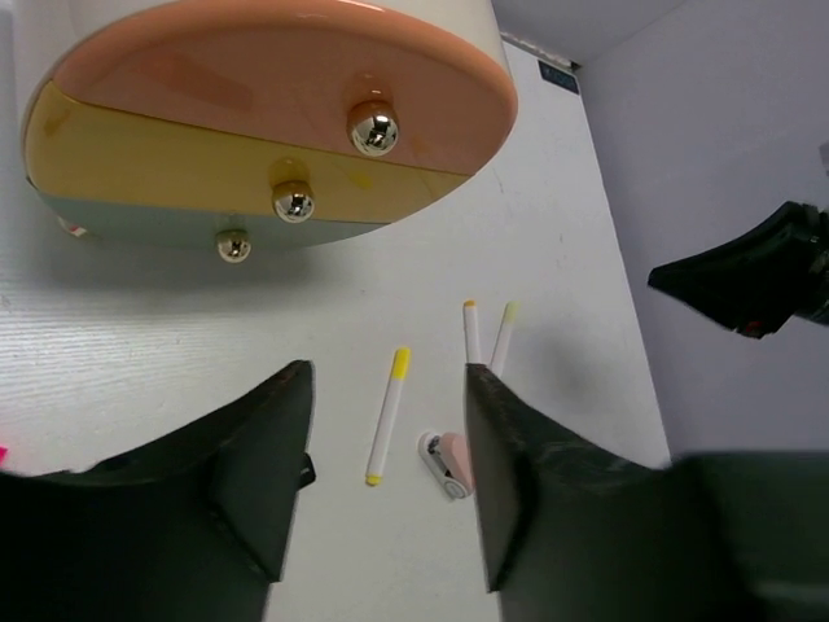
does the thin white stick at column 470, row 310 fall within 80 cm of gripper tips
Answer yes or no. yes
